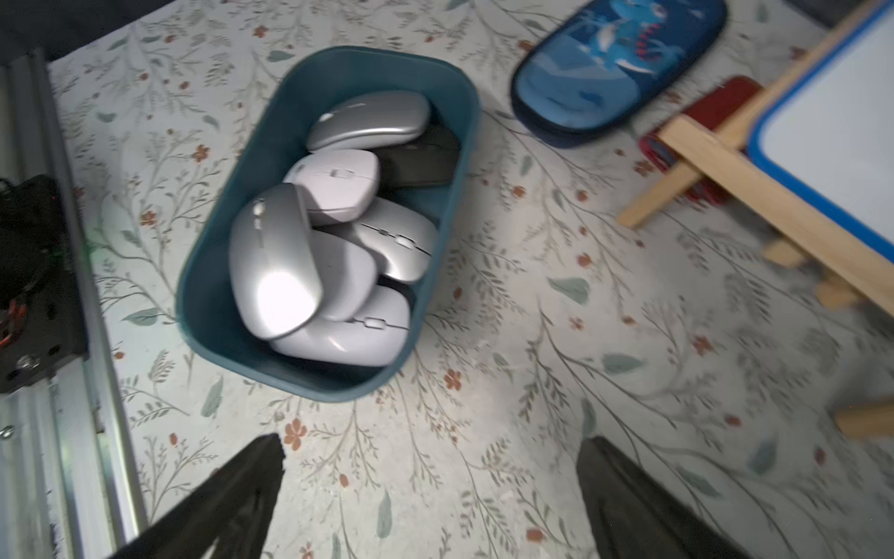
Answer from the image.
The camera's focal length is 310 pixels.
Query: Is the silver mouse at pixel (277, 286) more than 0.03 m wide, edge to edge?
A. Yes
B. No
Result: A.
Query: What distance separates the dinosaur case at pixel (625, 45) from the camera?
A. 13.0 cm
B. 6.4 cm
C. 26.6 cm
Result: C.
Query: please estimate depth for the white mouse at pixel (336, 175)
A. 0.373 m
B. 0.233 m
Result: B.
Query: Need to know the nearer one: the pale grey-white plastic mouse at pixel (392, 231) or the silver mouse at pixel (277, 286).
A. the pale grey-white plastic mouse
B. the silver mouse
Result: B.
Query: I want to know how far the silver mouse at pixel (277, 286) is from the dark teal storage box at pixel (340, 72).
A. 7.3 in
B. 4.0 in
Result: A.
